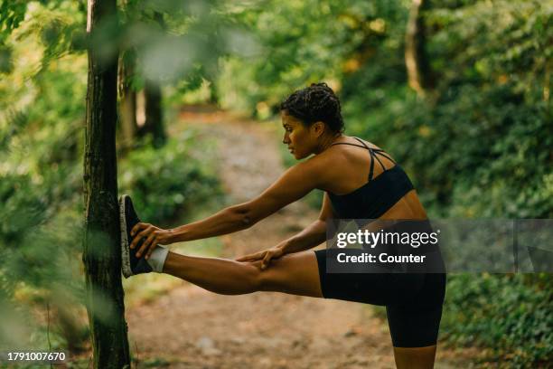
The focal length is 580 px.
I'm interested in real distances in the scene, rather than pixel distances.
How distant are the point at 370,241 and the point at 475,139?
5680mm

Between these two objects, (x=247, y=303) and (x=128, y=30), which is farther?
(x=247, y=303)

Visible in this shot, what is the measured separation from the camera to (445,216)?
7809mm

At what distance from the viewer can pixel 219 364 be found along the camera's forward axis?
16.9 ft

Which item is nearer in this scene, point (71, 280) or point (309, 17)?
point (71, 280)

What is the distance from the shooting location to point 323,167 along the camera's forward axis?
3.00 meters

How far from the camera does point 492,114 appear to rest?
26.9 ft

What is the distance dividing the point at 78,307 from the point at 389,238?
1.69 meters

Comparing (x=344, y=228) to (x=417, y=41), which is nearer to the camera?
(x=344, y=228)

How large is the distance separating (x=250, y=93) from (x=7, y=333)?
2143cm

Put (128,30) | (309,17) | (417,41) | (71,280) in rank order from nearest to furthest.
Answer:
1. (128,30)
2. (71,280)
3. (417,41)
4. (309,17)

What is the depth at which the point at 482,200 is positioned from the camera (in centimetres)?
710

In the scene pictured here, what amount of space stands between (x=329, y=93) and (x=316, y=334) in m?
3.84

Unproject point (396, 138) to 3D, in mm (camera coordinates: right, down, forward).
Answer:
(2124, -809, 10352)

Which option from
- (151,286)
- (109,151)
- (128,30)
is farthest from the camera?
(151,286)

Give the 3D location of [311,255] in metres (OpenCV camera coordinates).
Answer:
(0.18, 0.37, 3.07)

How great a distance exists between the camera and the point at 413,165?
9.38 meters

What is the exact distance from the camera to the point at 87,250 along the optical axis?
8.27ft

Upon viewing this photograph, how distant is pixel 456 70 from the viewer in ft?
33.2

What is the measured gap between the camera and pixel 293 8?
1305 centimetres

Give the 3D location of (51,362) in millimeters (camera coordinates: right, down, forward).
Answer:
(-1362, 1073, 3525)

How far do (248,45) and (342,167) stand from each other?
1760mm

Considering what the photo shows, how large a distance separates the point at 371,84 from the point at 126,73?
10.9 m
